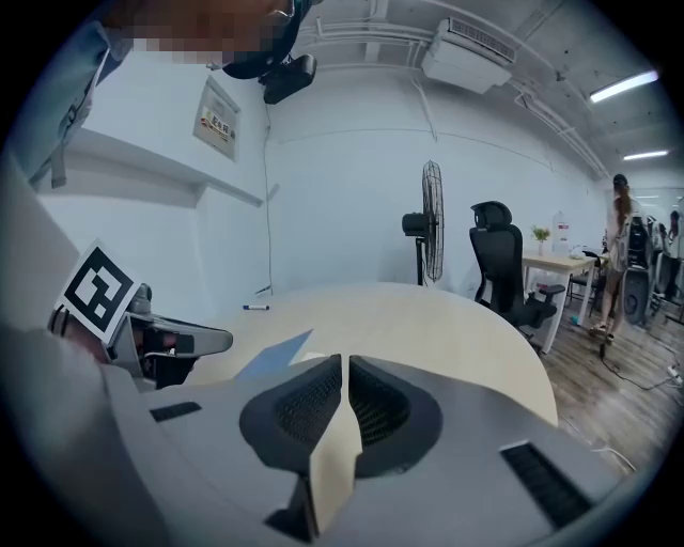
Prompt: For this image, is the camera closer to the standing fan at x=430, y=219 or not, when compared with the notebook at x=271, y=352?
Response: No

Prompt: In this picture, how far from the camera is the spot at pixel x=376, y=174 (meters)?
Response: Around 1.438m

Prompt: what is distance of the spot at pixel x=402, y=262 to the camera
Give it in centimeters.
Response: Around 158.4cm

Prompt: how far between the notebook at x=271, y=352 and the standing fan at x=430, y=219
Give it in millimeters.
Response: Around 920mm

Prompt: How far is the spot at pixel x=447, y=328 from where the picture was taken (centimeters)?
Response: Around 34.9cm

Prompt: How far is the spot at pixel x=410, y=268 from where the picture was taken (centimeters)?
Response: Around 159.6cm

